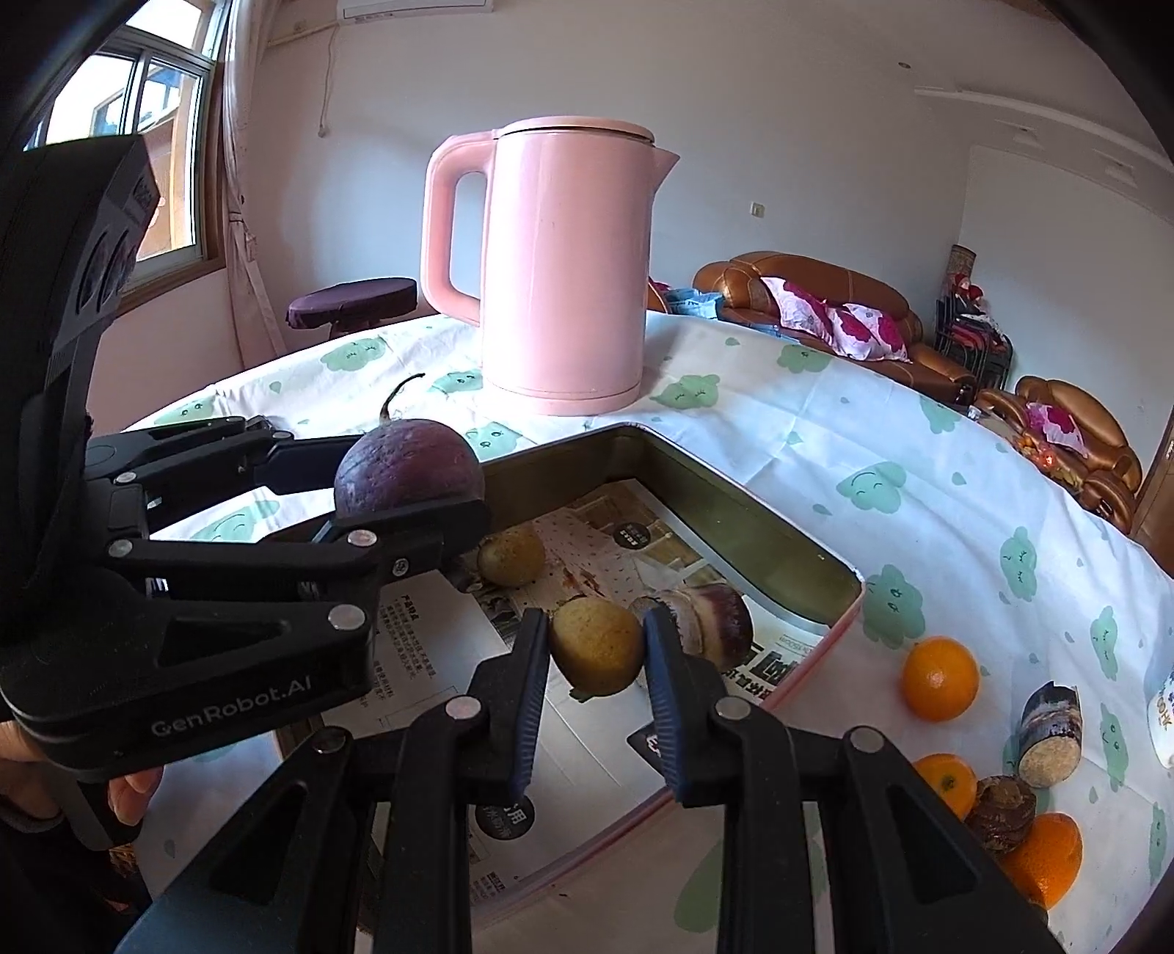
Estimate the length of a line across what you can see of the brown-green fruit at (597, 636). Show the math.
Real size ≈ 2.5 cm
Opposite edges: (597, 597), (597, 695)
Apparent size = 695 - 597 = 98 px
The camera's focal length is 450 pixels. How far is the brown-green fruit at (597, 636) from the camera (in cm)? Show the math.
Depth = focal length × real size / apparent size = 450 × 2.5 / 98 = 11.5 cm
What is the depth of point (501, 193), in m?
0.267
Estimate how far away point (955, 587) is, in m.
0.209
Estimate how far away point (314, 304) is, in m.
1.470
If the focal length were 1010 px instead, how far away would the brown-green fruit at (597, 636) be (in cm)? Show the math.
Depth = focal length × real size / apparent size = 1010 × 2.5 / 98 = 25.8 cm
